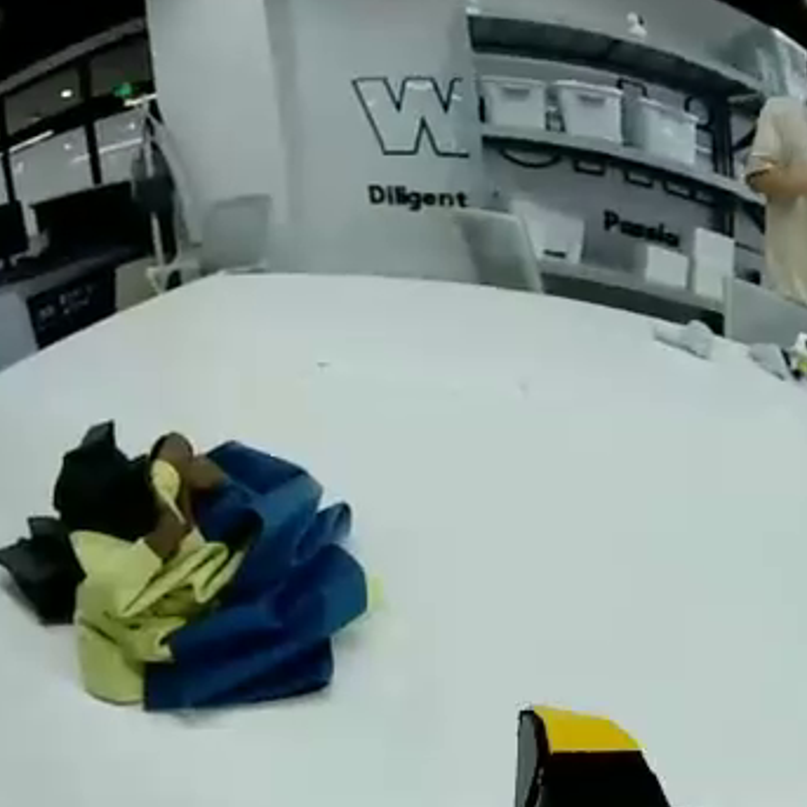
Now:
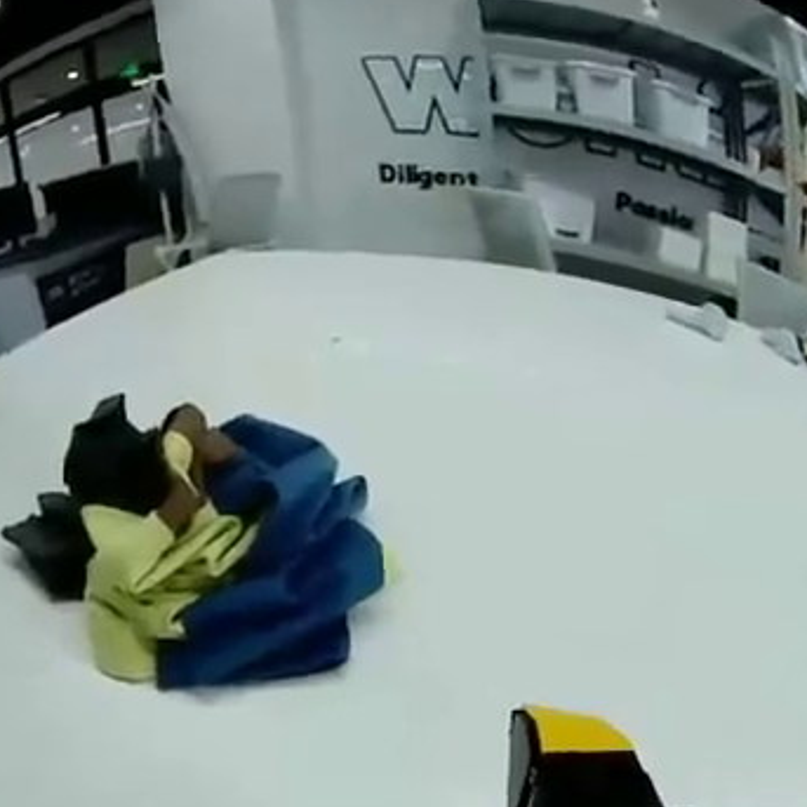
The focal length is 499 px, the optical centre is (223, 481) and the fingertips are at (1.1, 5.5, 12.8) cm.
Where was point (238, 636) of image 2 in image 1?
[224, 660]
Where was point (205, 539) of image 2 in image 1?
[192, 566]
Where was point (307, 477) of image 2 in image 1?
[292, 505]
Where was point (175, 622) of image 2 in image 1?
[162, 645]
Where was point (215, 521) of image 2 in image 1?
[201, 547]
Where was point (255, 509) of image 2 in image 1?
[240, 536]
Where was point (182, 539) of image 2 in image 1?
[169, 566]
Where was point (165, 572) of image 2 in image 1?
[153, 598]
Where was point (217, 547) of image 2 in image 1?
[203, 573]
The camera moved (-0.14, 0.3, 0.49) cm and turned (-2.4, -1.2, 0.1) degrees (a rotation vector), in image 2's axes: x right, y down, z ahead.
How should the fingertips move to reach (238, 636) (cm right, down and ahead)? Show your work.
Same point in image 1: (224, 660)
Lens distortion: small
Without the rotation = (224, 660) rotated by (2.4, 1.2, -0.1) degrees = (235, 637)
Shift in x = 235 - 238 = -3 px, too small to triangulate
Estimated depth ≈ 21.1 cm
Right of the camera ≈ 0.7 cm
Down from the camera ≈ 6.8 cm
From the fingertips = (right, down, depth) - fingertips = (0.7, 6.8, 21.1) - (1.1, 5.5, 12.8) = (-0.4, 1.3, 8.3) cm
Is that point where the fingertips would close? no
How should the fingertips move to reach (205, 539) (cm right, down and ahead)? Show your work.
Same point in image 1: (192, 566)
Lens distortion: small
Without the rotation = (192, 566) rotated by (2.4, 1.2, -0.1) degrees = (203, 545)
Shift in y = 545 - 539 = 6 px, too small to triangulate
Estimated depth ≈ 21.7 cm
Right of the camera = (x - centre x) × depth / focal length = (205 - 223) × 21.7 / 499 = -0.8 cm
Down from the camera = (y - centre y) × depth / focal length = (539 - 481) × 21.7 / 499 = 2.5 cm
From the fingertips = (right, down, depth) - fingertips = (-0.8, 2.5, 21.7) - (1.1, 5.5, 12.8) = (-1.9, -3.0, 8.9) cm
Is that point where the fingertips would close? no
